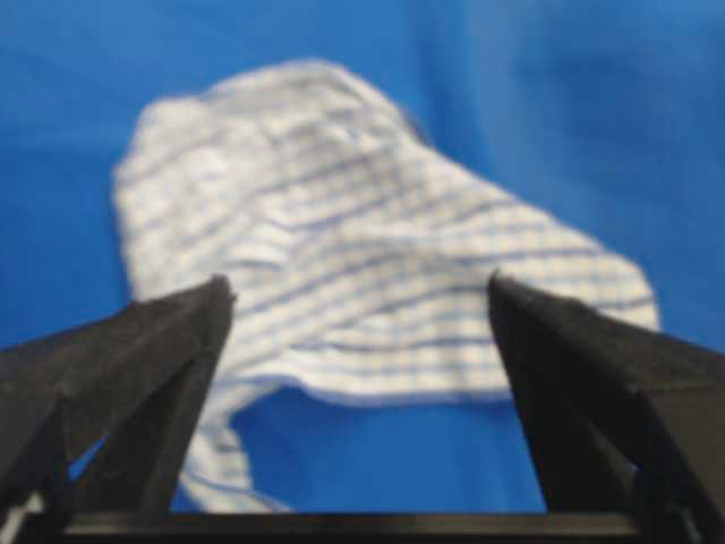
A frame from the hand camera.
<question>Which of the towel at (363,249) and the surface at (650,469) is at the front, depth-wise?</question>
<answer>the surface at (650,469)</answer>
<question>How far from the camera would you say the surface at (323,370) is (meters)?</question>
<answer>0.361m</answer>
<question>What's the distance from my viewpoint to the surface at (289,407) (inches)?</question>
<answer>14.7in</answer>
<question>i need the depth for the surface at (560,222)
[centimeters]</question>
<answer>40.4cm</answer>
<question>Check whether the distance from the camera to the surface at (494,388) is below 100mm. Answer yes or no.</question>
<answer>no</answer>
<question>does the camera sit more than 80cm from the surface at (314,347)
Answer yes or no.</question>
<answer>no</answer>
